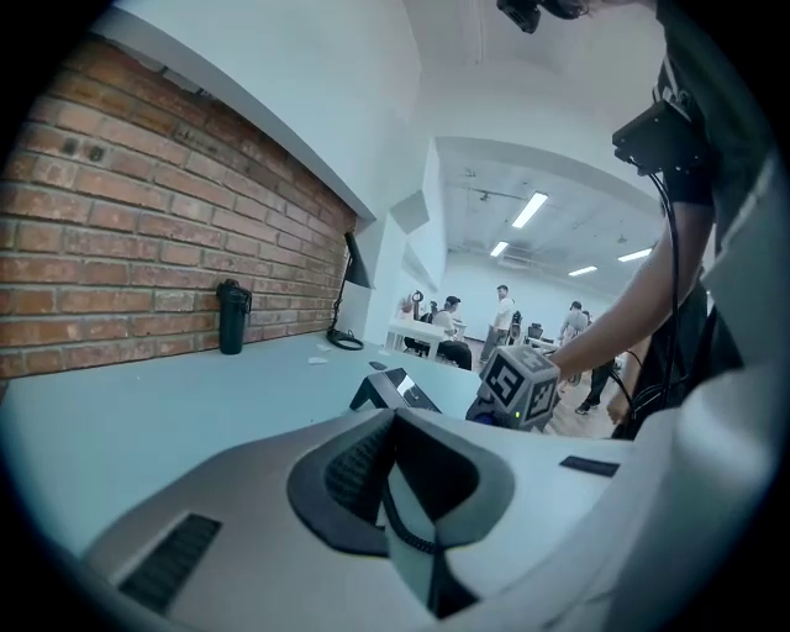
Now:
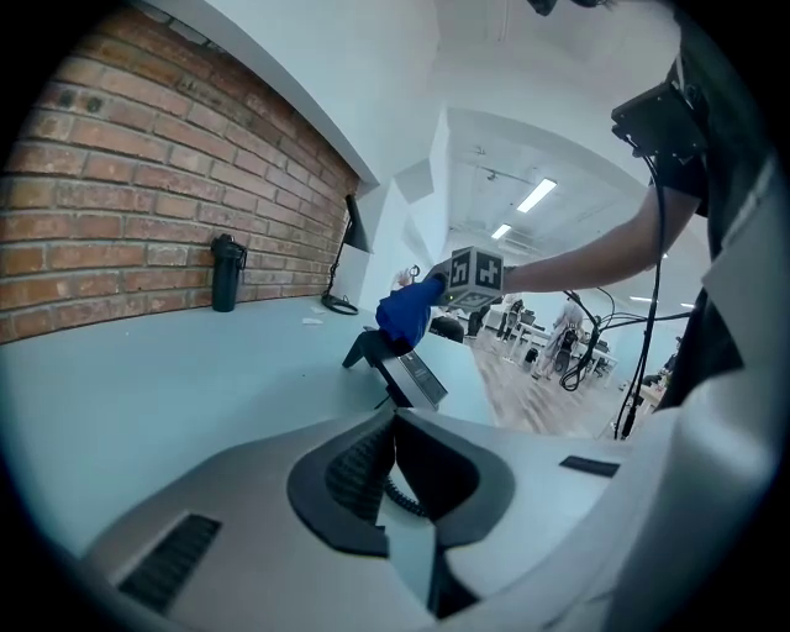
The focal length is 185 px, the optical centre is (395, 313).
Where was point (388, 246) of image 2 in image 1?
[388, 278]
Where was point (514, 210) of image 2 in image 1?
[509, 226]
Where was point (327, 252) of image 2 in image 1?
[330, 288]
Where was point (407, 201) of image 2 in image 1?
[405, 232]
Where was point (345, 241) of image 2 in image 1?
[346, 277]
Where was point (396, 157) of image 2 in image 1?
[390, 191]
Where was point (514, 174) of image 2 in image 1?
[505, 192]
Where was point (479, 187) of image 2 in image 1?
[473, 208]
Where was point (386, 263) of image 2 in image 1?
[389, 294]
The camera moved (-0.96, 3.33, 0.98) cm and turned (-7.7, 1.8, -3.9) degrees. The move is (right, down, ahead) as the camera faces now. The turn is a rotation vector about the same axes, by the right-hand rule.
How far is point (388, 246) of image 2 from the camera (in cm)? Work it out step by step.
In image 1: (388, 278)
Lens distortion: small
With the camera's turn undone = (388, 278) rotated by (7.7, -1.8, 3.9) degrees = (385, 251)
Shift in y = 251 − 246 = 5 px, too small to triangulate
Estimated depth ≈ 113.3 cm
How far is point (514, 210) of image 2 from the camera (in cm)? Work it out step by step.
In image 1: (509, 226)
Lens distortion: too large to triangulate
Estimated depth ≈ 375.2 cm
